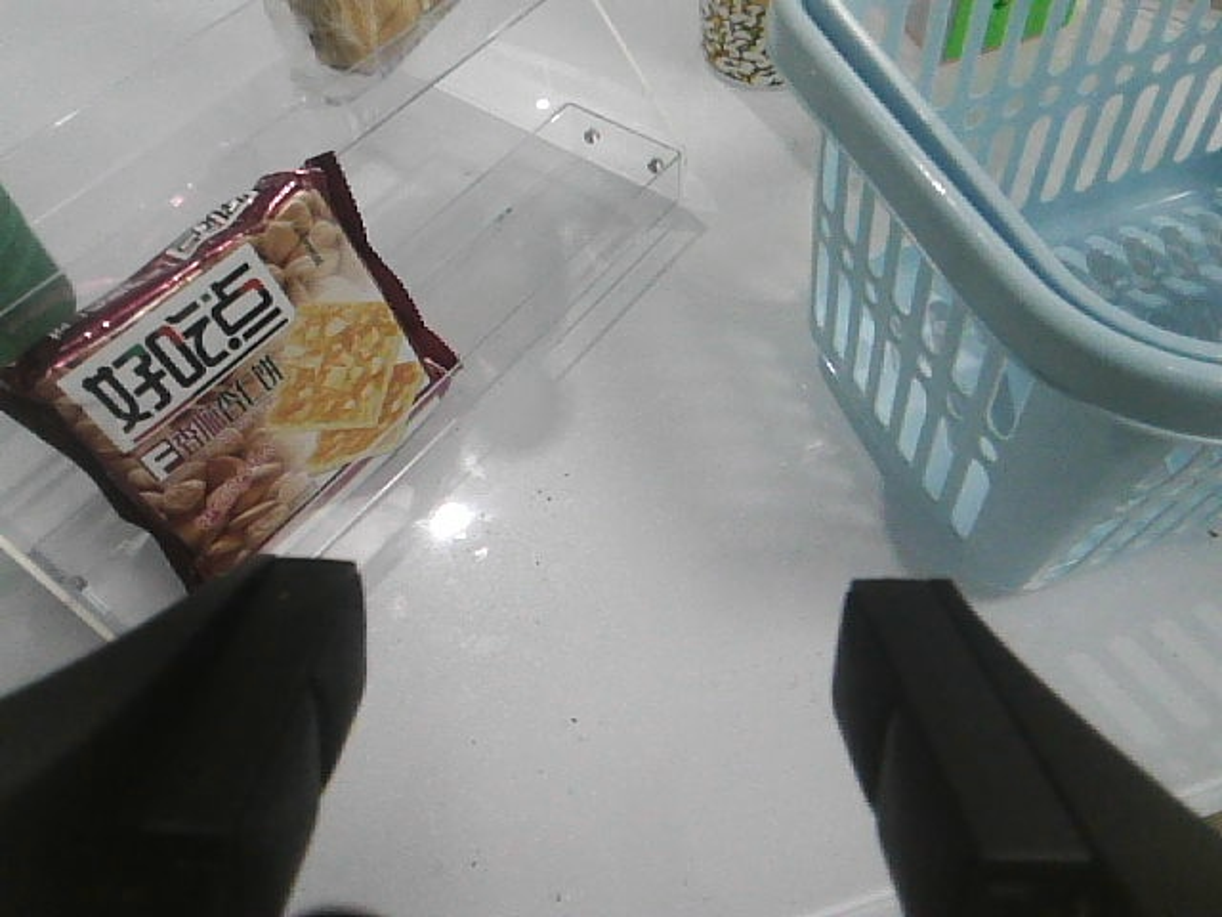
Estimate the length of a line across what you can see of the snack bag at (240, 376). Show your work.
Physical size: about 13.7 cm
Edges: (99, 483), (386, 267)
Apparent size = sqrt((386 - 99)^2 + (483 - 267)^2) = 359 px
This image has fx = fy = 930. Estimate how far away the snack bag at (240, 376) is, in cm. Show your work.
Depth = focal length * physical size / apparent size = 930 * 13.7 / 359 = 35.5 cm
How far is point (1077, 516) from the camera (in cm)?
30.4
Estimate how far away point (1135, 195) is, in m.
0.48
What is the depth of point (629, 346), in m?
0.47
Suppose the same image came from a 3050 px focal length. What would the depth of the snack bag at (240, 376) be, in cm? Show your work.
Depth = focal length * physical size / apparent size = 3050 * 13.7 / 359 = 116.4 cm
